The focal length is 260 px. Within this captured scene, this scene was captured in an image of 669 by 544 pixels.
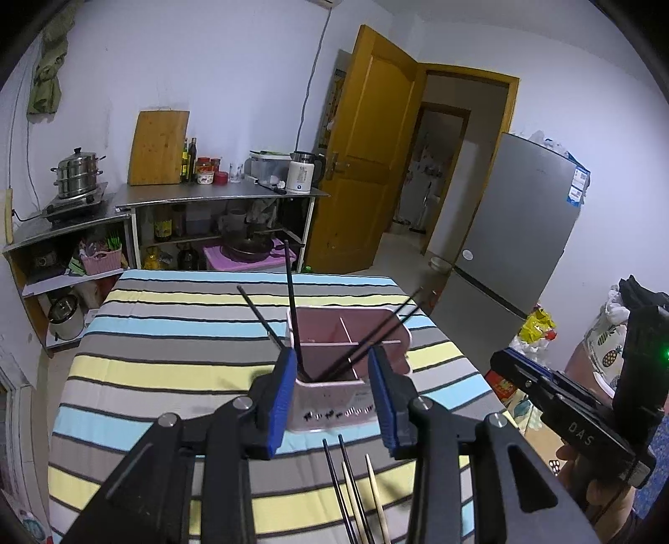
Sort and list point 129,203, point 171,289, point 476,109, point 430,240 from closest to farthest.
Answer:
point 171,289 → point 129,203 → point 476,109 → point 430,240

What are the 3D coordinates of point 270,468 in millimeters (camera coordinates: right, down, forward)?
(-72, 215, 245)

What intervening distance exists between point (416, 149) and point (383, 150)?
2.05 m

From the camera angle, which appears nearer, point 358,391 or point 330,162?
point 358,391

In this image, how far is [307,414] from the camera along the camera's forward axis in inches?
11.20

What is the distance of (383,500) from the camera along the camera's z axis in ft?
0.76

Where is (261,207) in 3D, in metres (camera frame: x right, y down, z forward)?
(-0.438, -0.504, 1.536)

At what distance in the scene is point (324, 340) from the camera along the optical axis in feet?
1.10

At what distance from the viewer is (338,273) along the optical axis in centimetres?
215.9

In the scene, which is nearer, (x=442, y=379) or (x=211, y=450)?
(x=211, y=450)

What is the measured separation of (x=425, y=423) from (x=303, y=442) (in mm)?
276

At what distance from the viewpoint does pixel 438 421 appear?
67 mm

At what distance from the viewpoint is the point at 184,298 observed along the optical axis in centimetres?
46.4

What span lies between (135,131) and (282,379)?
62.38 inches

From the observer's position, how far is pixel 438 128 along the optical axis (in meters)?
2.88

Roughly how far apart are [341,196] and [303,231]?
0.39 meters

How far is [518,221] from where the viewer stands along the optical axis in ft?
3.02

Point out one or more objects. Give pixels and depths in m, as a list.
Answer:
- pink utensil holder (335, 404): 0.282 m
- grey fridge (514, 234): 0.951 m
- striped tablecloth (167, 368): 0.316 m
- steel counter (218, 195): 1.087 m
